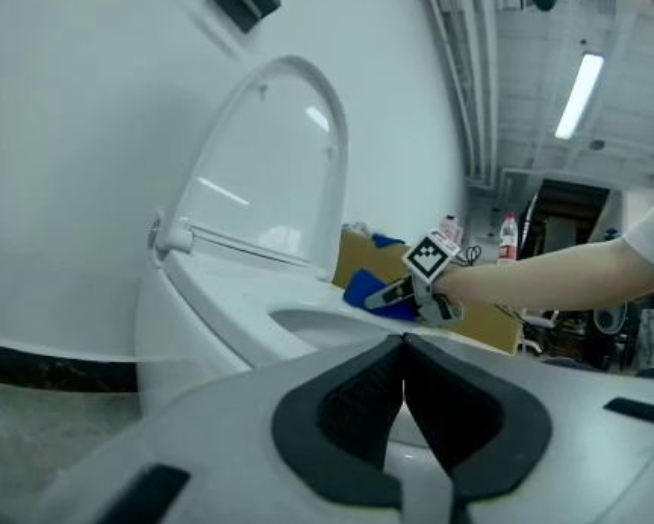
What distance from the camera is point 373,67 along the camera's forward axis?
868mm

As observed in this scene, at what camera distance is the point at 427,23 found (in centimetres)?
105.6

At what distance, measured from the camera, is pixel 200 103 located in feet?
1.597

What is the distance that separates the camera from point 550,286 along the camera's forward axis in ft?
0.736

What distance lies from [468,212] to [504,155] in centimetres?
131.8

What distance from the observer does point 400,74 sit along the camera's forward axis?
41.28 inches

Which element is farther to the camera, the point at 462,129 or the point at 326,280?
the point at 462,129

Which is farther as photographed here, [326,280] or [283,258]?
[326,280]

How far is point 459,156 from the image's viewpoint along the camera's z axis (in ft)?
8.060

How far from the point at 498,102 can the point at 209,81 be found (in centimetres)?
297.4

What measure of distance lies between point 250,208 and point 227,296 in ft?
0.844

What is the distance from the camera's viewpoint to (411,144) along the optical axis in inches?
54.08

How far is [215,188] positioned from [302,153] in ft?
0.800

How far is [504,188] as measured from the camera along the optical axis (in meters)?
3.125

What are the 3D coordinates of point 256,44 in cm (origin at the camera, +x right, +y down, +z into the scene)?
(-25.1, -60.5, 50.5)

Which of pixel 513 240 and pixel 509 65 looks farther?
pixel 509 65

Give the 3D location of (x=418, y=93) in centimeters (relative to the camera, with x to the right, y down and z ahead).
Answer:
(59.6, -120.8, 126.6)

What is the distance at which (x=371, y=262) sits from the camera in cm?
88.1

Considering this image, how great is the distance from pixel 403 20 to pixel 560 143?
2.715 meters

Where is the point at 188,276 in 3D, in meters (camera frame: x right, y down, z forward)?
(-0.163, 0.020, 0.268)

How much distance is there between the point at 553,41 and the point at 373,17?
1831 mm

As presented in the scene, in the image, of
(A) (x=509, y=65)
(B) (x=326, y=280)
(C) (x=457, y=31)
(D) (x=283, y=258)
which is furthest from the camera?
(A) (x=509, y=65)

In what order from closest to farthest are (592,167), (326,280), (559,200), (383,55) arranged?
1. (326,280)
2. (383,55)
3. (592,167)
4. (559,200)
